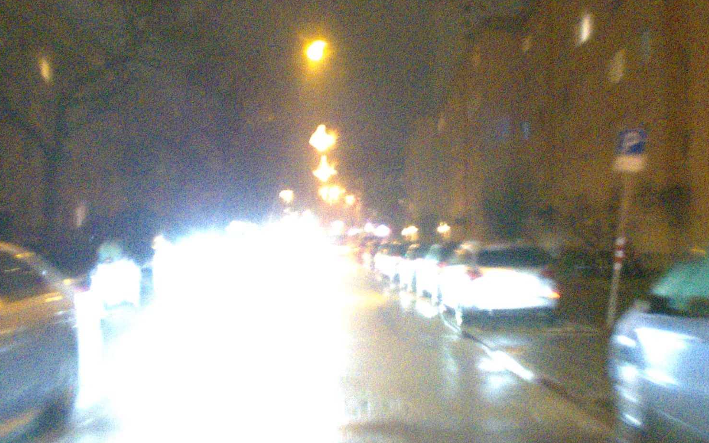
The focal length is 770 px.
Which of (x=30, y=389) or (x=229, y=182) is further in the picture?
(x=229, y=182)

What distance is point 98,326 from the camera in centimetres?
689

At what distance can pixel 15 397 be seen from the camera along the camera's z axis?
5.16 meters

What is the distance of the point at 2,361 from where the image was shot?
489cm

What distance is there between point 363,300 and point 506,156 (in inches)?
1399

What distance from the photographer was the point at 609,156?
12.9m

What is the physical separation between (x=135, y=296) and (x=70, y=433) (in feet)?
43.3

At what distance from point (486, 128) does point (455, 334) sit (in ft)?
136

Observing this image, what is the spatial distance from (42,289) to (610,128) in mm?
9859

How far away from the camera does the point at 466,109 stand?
210 ft

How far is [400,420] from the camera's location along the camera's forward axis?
6.73 m

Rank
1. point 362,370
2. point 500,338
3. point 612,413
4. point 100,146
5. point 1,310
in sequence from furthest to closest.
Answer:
point 100,146, point 500,338, point 362,370, point 612,413, point 1,310

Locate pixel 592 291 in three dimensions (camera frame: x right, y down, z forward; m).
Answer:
(4.07, 1.15, 13.18)

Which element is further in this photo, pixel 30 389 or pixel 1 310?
pixel 30 389

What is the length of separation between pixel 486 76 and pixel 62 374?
164 ft

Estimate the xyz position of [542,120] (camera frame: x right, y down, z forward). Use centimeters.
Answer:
(1103, -564, 4530)

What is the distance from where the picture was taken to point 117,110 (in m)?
28.5

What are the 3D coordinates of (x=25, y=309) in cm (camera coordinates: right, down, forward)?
(-211, 54, 496)

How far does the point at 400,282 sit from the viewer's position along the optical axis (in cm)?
2983

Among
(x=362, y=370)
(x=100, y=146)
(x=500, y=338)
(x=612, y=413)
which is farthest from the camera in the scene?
(x=100, y=146)

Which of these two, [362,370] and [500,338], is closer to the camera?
[362,370]

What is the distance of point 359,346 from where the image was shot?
11.3m

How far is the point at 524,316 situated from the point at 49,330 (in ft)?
30.7
